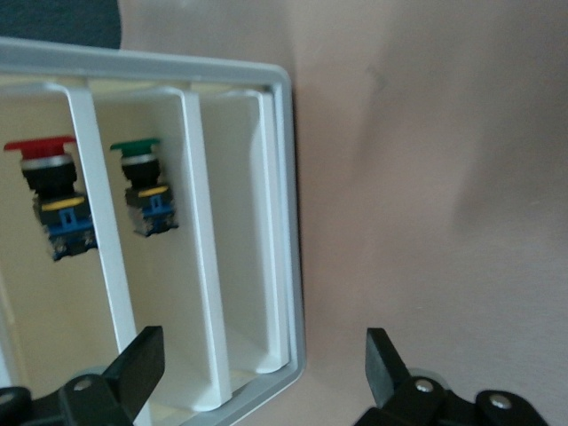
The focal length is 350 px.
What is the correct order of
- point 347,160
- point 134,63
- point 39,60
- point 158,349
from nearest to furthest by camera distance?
1. point 158,349
2. point 39,60
3. point 134,63
4. point 347,160

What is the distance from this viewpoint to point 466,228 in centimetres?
19.7

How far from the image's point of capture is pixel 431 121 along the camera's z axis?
202 mm

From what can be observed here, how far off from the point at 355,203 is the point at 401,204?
3.8cm

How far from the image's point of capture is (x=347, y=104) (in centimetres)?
24.5

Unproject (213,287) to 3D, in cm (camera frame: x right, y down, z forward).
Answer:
(-5.6, 5.4, 26.2)

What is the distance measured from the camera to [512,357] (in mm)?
190

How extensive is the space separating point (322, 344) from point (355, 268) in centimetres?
9.0

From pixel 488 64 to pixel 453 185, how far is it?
65 mm

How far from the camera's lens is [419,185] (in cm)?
21.5

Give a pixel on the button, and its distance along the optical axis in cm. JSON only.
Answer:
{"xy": [49, 200], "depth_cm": 22.1}

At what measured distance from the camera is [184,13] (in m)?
0.390

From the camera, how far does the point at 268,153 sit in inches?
11.10

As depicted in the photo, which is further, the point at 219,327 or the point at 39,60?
the point at 219,327

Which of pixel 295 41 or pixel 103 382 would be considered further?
pixel 295 41

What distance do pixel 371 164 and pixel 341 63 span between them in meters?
0.075

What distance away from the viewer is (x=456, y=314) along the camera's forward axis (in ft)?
0.690

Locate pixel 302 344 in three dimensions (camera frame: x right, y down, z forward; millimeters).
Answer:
(15, 121, 325)
